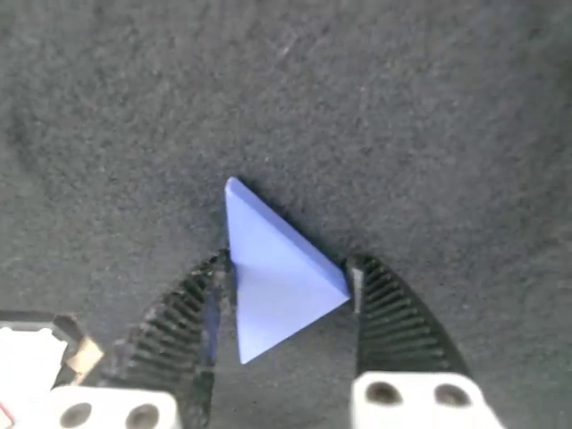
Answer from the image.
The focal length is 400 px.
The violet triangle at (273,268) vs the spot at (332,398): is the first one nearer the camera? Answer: Yep
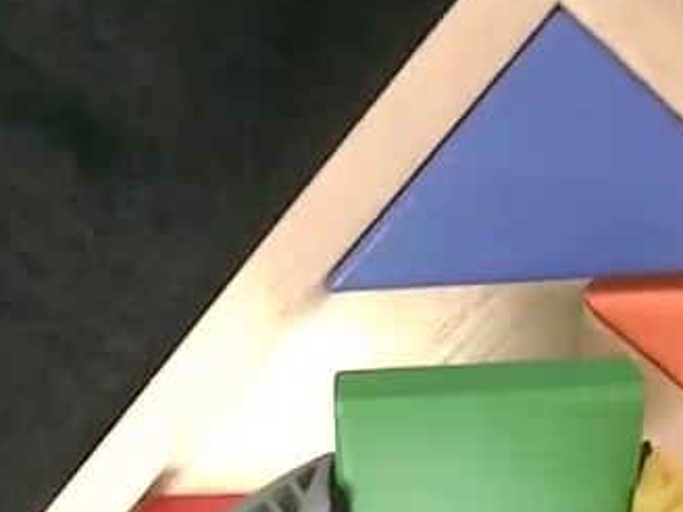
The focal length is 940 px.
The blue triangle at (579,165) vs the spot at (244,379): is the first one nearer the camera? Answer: Yep
